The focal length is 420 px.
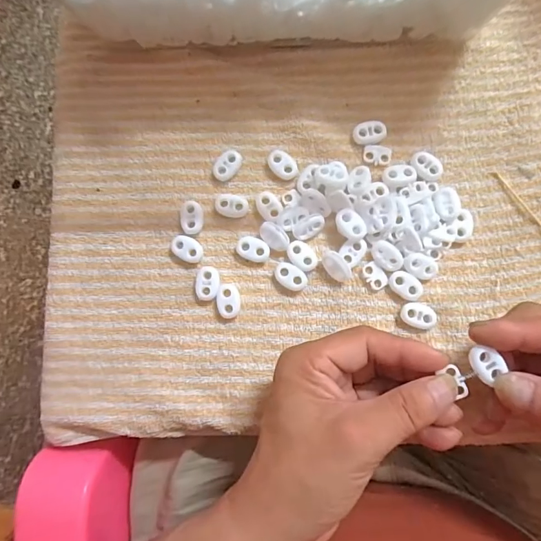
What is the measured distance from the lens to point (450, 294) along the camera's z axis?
0.28 metres

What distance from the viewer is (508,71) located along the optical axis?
0.28 metres

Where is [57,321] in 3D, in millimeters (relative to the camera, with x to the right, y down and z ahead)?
(-143, 34, 288)

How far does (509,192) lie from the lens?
27.8 cm

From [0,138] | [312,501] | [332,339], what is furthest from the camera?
[0,138]

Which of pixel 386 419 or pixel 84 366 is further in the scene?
pixel 84 366

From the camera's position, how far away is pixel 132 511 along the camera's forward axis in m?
0.33

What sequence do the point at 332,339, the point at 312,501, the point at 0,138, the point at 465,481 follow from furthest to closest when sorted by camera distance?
the point at 0,138
the point at 465,481
the point at 332,339
the point at 312,501

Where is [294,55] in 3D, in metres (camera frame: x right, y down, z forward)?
(0.017, -0.148, 0.288)

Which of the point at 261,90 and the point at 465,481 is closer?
the point at 261,90

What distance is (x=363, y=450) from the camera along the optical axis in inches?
7.64

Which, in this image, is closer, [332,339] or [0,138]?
[332,339]

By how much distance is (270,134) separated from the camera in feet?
0.96

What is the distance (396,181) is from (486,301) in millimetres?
98

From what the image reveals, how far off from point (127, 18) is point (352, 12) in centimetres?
13.4

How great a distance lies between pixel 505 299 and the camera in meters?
0.27

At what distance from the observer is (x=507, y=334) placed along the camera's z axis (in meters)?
0.21

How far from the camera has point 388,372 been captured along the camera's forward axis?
0.24m

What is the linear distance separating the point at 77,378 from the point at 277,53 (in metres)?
0.26

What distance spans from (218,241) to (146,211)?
2.14 inches

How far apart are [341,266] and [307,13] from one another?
0.501 feet

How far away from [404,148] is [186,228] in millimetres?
157

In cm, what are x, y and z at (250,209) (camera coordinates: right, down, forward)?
(-1.4, -4.1, 28.6)
